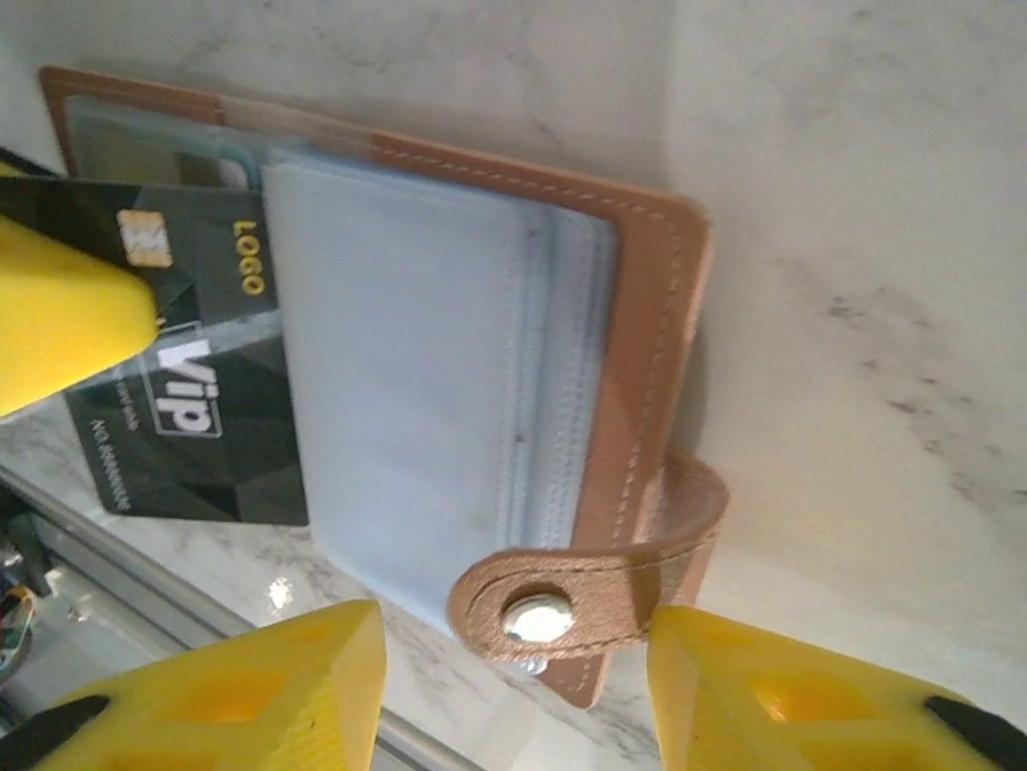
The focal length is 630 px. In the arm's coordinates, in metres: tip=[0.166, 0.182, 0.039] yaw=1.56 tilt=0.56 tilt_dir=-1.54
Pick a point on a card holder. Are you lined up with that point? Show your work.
Card holder: at (650, 505)
Spot straight below the gripper: (517, 634)
Gap right in the picture ≈ 0.010 m
Gap up in the picture ≈ 0.014 m
Picture right, in the arm's axes = (cos(yaw), sin(yaw)) = (cos(1.56), sin(1.56)) = (0.011, 1.000)
Picture up, in the arm's axes = (-sin(yaw), cos(yaw)) = (-1.000, 0.011)
Move = gap right × picture right + gap up × picture up = 0.010 × (0.011, 1.000) + 0.014 × (-1.000, 0.011) = (-0.014, 0.010) m
New position = tip + move = (0.166, 0.182) + (-0.014, 0.010) = (0.152, 0.192) m
Distance to move = √((-0.014)² + 0.010²) = 0.017 m
Lined up (within 0.02 m)? 0.017 < 0.02, so yes
